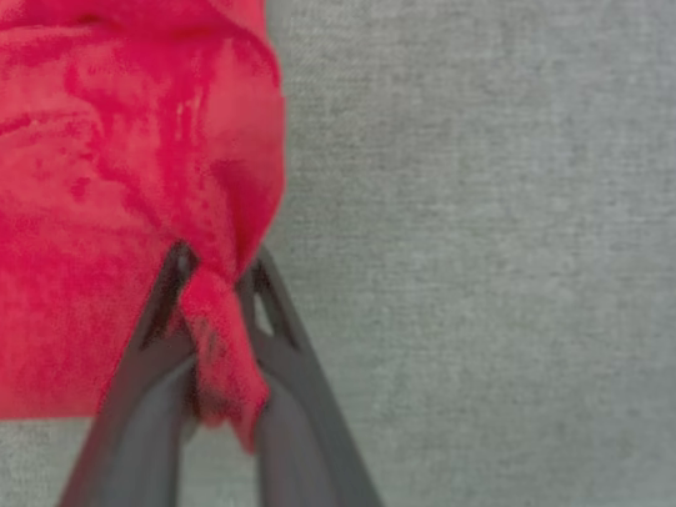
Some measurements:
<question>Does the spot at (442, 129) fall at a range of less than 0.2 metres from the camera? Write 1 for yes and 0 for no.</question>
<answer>1</answer>
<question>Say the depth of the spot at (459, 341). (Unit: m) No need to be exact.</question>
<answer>0.15 metres</answer>
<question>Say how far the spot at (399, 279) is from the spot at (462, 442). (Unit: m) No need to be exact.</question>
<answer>0.04 metres</answer>
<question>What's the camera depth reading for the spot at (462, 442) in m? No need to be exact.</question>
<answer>0.15 metres</answer>
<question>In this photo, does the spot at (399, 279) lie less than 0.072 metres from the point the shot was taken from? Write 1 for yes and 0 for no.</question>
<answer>0</answer>
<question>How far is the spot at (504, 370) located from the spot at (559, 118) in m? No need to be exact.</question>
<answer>0.06 metres</answer>
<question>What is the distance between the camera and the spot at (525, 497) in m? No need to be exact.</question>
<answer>0.16 metres</answer>
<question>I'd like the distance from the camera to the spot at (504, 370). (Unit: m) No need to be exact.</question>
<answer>0.15 metres</answer>
